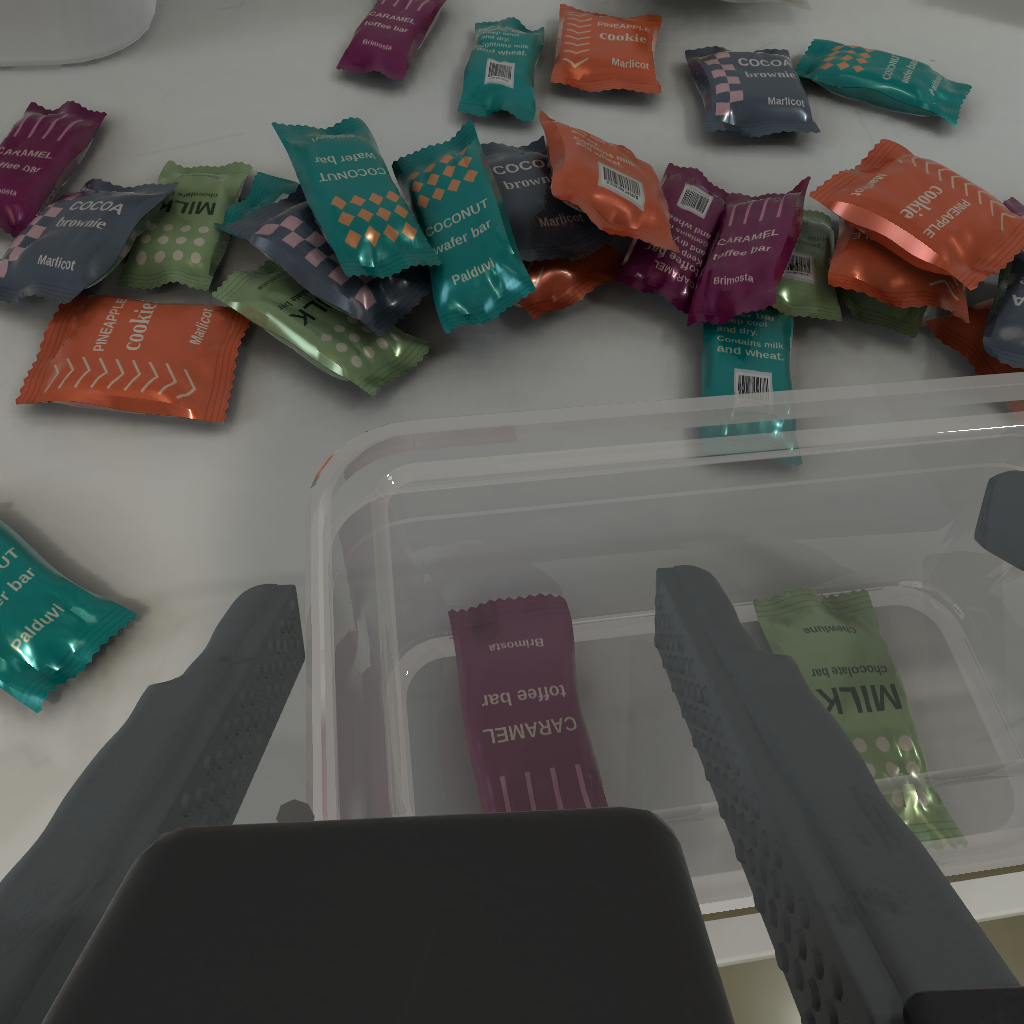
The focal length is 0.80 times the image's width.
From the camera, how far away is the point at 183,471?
1.025ft

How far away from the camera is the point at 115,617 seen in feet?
0.885

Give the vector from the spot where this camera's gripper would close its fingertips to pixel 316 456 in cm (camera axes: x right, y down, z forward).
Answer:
(-6.8, -4.2, 15.2)

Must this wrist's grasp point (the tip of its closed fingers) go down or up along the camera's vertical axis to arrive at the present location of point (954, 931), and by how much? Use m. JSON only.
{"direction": "down", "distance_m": 0.019}

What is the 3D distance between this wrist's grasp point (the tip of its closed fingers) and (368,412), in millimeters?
182

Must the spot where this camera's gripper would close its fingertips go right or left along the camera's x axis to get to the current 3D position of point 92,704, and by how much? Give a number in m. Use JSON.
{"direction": "left", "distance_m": 0.126}

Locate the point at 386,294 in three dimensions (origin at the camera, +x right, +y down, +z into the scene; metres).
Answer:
(-0.051, -0.088, 0.336)

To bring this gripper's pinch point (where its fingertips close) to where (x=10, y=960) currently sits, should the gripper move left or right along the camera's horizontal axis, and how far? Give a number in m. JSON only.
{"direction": "left", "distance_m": 0.041}

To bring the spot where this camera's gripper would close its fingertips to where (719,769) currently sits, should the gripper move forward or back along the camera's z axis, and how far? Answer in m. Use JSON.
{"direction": "back", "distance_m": 0.047}

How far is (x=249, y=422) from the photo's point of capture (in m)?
0.326

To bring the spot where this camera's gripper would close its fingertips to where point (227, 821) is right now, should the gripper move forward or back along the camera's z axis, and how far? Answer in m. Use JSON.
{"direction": "back", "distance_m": 0.047}

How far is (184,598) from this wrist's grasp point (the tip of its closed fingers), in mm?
158

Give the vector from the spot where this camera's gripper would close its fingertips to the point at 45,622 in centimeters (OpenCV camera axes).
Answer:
(-14.0, 1.4, 9.5)

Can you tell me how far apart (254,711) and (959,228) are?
337 mm

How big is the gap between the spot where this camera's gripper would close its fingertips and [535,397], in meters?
0.186

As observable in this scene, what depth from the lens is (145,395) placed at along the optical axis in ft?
1.031

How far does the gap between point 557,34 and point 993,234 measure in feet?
0.922

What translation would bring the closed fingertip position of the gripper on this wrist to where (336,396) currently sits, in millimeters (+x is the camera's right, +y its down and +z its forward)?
(-64, -67, 168)

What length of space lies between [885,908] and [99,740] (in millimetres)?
244

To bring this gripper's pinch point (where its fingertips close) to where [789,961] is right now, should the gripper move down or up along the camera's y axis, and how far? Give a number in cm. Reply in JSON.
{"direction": "down", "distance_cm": 2.9}
